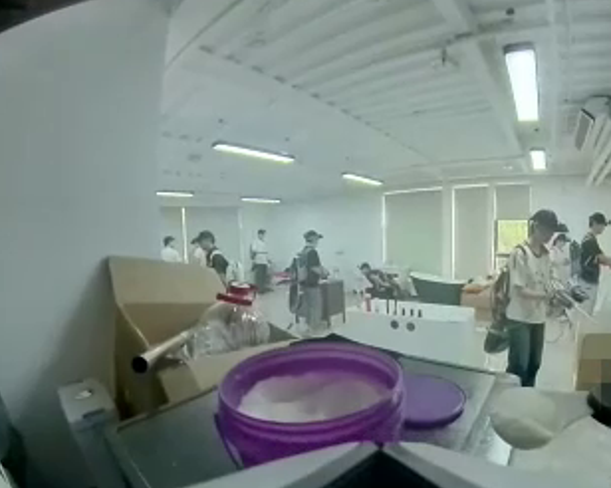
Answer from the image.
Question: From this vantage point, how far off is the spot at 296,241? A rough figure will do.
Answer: 4.99 metres.

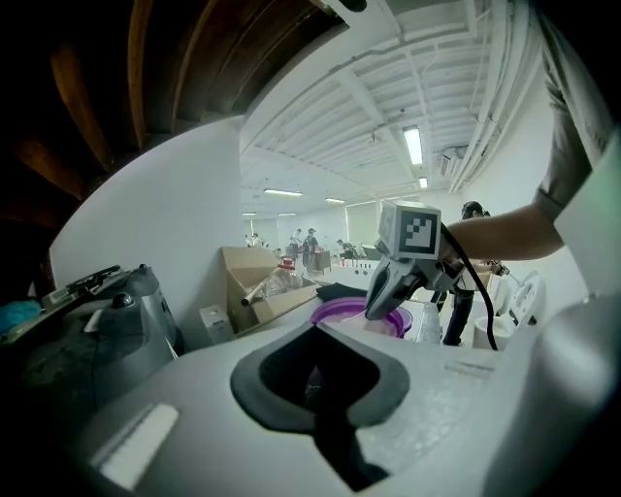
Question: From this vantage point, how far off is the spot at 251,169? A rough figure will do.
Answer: 2.66 metres.

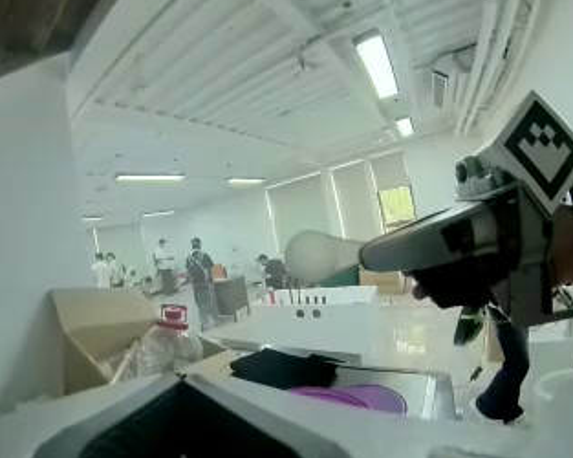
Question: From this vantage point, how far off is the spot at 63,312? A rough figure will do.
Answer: 0.92 metres.

